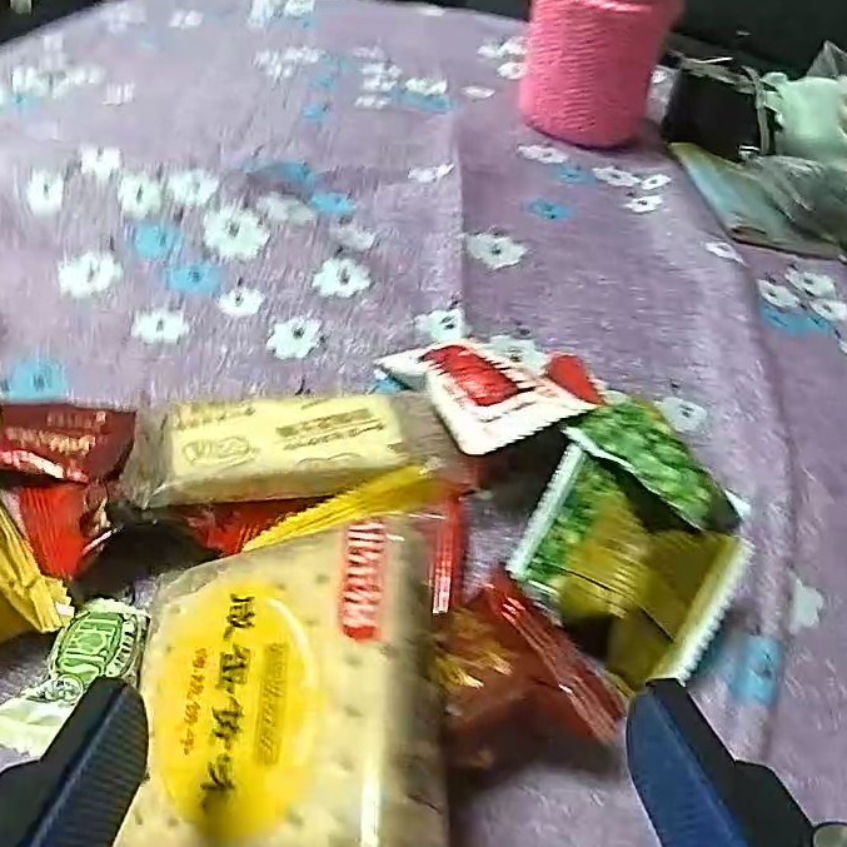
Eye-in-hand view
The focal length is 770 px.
**If someone at the camera is told to take the leftmost of the two, which do they pick, the red-and-white sachet seen at column 497, row 392 or the dark red wrapper?**
The dark red wrapper.

**Suppose the camera were aimed squarely at the pale biscuit bar. Which way, left or right, should it pan to center the dark red wrapper?**
Left.

**In a horizontally mirrored copy of this shot, the cracker packet seen at column 290, row 763 sits on which side of the pink flask, right or left?**
Right.

**Between the cracker packet seen at column 290, row 763 and the pink flask, which would min() with key set to pixel x return, the cracker packet seen at column 290, row 763 or the pink flask?**
The cracker packet.

**Turning the photo upside down by flipping it top to bottom, on which side would the pale biscuit bar appear, right or left?**
Left.

**With y measured downward from the top of the image, whose center has the higher y number, the cracker packet seen at column 290, row 763 or the pink flask?**
The cracker packet.

